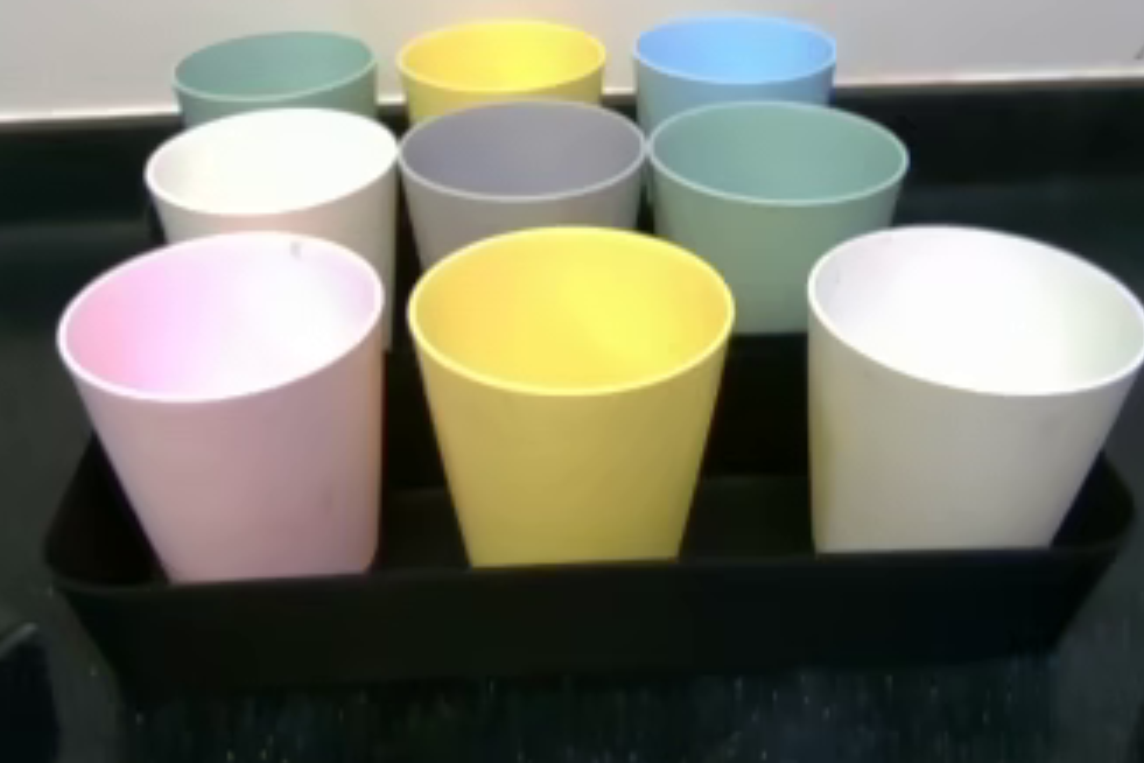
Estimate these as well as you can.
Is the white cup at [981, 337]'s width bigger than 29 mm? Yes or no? yes
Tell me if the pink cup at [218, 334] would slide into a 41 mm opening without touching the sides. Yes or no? no
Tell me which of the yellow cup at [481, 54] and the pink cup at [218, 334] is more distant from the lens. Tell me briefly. The yellow cup, it's more distant.
